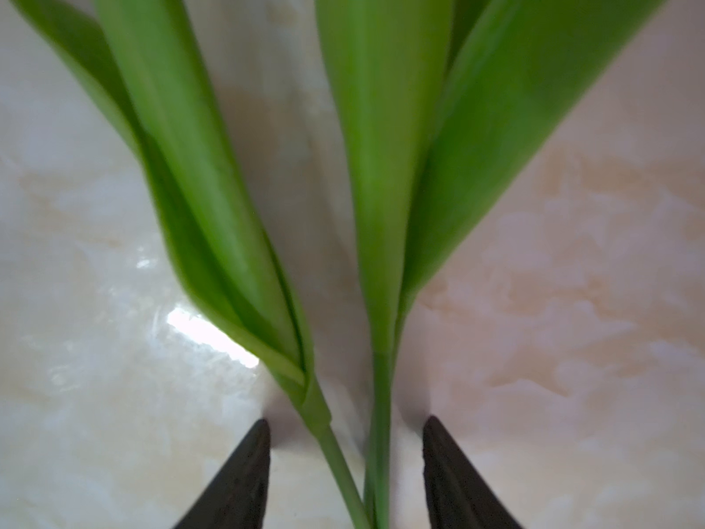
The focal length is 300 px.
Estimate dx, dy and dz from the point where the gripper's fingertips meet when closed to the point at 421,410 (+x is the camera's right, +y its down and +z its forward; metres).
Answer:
(0.026, -0.007, 0.003)

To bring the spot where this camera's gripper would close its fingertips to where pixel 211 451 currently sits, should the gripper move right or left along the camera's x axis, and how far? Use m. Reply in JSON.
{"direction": "left", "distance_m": 0.044}

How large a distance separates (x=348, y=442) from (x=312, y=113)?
0.310ft

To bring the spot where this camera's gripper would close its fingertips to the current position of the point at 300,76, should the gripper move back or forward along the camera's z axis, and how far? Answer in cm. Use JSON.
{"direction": "back", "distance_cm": 2.6}

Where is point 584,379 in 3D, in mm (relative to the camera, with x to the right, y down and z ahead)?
(74, 34, 96)

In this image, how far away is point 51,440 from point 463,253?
142mm

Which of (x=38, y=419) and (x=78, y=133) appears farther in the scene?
(x=38, y=419)

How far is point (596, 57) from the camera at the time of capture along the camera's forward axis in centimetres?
6.8

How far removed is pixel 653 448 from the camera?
10.6cm

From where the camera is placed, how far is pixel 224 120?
0.230 feet

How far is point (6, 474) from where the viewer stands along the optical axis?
98mm

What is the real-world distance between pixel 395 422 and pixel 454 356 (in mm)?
29

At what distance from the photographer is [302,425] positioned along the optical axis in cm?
9.7

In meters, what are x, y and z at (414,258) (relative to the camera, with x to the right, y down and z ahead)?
(0.016, -0.001, 0.077)

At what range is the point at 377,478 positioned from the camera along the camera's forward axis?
9.8cm

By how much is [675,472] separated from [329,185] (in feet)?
0.512

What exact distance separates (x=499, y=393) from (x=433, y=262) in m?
0.051

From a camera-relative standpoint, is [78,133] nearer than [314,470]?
Yes

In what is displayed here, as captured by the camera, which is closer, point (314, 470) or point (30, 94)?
point (30, 94)

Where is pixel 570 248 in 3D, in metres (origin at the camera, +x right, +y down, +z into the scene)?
(0.060, -0.004, 0.083)

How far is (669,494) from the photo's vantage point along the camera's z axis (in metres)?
0.113

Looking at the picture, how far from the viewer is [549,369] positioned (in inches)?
3.71

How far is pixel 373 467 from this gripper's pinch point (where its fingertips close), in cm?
1.7

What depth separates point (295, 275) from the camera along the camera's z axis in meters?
0.082

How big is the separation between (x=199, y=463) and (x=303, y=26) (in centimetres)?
12.5
